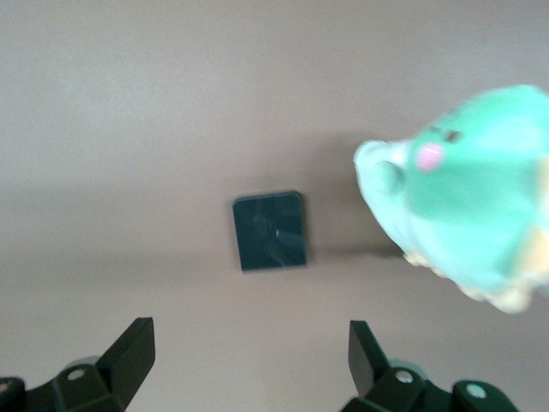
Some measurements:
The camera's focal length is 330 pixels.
Q: Okay, point (x=277, y=228) versus the plush at pixel (x=463, y=215): which one's closer to the camera? Format: JSON
A: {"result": "plush at pixel (x=463, y=215)"}
Q: farther from camera: point (x=352, y=292) than point (x=369, y=33)? Format: JSON
A: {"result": true}
Q: Estimate depth: point (x=89, y=195). Measure in cm. Format: JSON
A: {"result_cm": 36.5}
Q: What distance separates point (x=121, y=106) from the camera (cm)? Format: JSON
A: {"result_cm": 34.3}
